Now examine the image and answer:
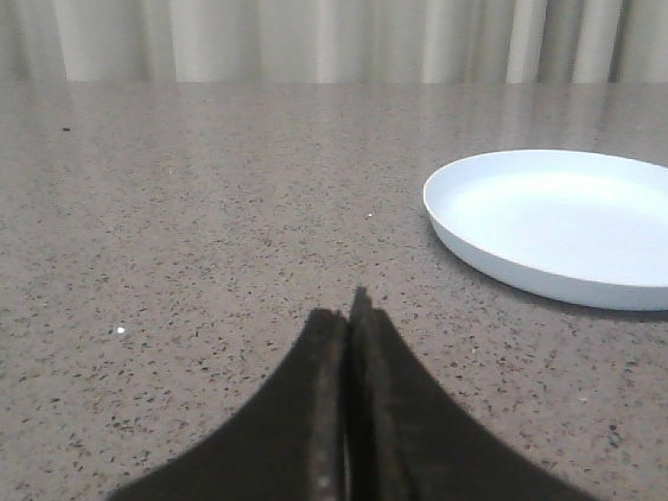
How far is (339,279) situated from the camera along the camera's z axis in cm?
29.7

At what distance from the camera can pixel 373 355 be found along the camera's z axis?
0.098 metres

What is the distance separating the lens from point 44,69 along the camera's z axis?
2.409ft

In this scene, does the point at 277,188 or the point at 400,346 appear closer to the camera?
the point at 400,346

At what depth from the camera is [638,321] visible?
10.40 inches

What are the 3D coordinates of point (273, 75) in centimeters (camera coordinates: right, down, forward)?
(-7.7, -22.2, 73.0)

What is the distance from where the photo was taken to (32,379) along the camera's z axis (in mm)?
235

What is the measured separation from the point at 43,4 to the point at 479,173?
58.6 centimetres

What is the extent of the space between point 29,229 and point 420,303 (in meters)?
0.237

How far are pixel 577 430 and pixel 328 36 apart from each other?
590 millimetres

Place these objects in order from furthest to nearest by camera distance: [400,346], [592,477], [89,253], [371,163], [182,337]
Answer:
[371,163] → [89,253] → [182,337] → [592,477] → [400,346]

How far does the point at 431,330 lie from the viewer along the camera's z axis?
0.259 meters

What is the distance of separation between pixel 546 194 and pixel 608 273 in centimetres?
10.7

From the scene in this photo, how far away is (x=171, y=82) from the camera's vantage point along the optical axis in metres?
0.725

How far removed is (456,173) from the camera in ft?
1.272

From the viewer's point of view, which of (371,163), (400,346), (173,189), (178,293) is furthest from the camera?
(371,163)

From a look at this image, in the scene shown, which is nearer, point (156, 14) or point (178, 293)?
point (178, 293)

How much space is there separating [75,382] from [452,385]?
0.146 meters

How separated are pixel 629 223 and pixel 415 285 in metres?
0.156

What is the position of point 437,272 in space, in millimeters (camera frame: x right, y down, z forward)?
(54, 11, 303)

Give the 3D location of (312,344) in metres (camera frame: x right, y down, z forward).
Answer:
(-0.004, 0.016, 0.103)

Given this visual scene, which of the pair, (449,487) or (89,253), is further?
(89,253)

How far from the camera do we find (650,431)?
0.205 metres
